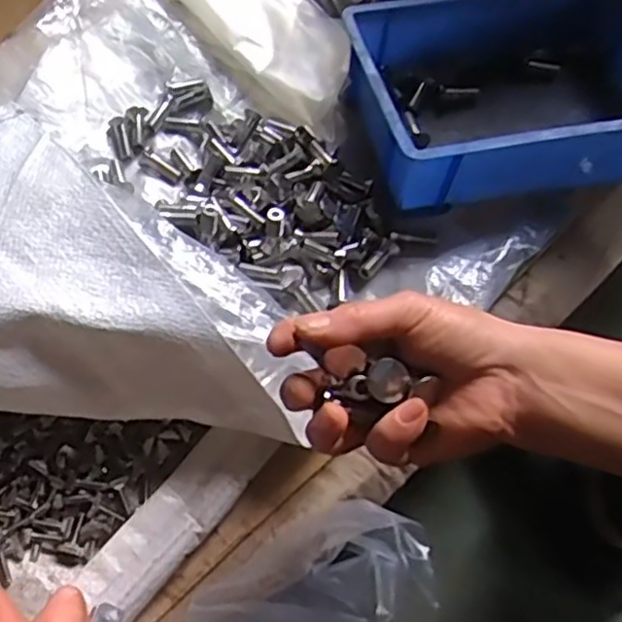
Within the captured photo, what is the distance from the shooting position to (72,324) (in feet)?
1.227

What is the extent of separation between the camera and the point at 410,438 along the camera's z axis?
12.79 inches

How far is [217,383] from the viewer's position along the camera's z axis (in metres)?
0.410

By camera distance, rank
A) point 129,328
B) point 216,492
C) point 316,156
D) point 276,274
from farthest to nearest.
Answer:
point 316,156 → point 276,274 → point 216,492 → point 129,328

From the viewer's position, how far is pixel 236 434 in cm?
45.9

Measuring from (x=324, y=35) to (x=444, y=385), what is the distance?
0.381m

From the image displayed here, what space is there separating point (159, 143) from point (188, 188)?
5.4 centimetres

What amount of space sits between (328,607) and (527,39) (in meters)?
0.480

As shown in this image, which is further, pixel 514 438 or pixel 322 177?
pixel 322 177

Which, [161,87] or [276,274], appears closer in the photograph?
[276,274]

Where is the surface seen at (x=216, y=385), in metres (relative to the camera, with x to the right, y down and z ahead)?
(-0.058, 0.044, 0.411)

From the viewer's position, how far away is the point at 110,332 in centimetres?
38.0

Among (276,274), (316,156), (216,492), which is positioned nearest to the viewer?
(216,492)

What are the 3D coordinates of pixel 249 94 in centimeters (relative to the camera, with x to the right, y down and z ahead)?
(-5.5, -19.0, 58.3)

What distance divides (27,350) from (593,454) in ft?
0.966

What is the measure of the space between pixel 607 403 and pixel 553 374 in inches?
0.97

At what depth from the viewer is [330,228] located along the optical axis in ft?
1.713

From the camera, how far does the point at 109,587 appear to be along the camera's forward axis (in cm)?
41.7

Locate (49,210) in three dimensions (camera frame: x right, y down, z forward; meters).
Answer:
(-0.159, -0.061, 0.391)

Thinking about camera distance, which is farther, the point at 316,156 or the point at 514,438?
the point at 316,156

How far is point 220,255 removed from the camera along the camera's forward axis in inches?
19.66

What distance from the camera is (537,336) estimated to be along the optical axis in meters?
0.342

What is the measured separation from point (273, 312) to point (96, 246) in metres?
0.116
